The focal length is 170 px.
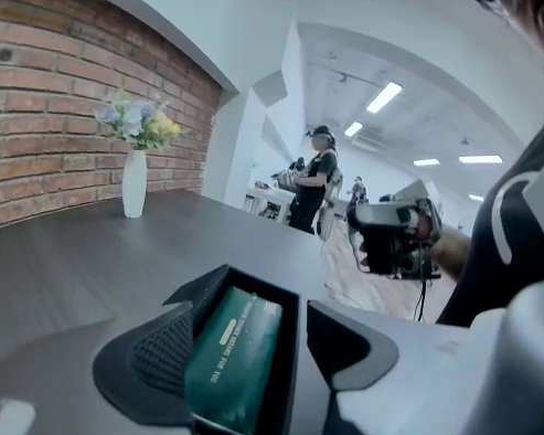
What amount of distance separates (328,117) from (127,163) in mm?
5608

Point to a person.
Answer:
(312, 184)

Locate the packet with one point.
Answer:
(235, 361)

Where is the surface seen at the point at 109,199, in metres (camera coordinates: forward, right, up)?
(0.467, -0.623, 0.080)

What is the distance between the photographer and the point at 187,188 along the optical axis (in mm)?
952

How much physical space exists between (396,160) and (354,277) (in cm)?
456.5

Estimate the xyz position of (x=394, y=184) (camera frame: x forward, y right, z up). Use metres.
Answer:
(4.804, 3.927, 1.055)

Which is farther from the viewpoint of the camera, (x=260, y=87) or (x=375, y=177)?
(x=375, y=177)

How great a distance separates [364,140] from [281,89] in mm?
4782

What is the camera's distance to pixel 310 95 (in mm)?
3576

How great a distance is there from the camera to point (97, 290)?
0.176m

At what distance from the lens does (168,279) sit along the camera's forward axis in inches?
10.95

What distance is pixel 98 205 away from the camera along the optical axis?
0.397 meters

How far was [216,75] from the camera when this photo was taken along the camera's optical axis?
70.8 centimetres

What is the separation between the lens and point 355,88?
9.090 ft

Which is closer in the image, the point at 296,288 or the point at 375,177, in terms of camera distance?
the point at 296,288

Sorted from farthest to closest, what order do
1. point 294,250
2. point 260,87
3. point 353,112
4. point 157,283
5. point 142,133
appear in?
point 353,112 > point 260,87 > point 294,250 > point 142,133 > point 157,283

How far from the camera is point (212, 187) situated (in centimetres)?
109.9

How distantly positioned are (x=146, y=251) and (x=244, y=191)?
1.137 metres

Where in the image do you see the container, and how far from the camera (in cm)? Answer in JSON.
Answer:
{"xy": [290, 371], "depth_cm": 12.5}
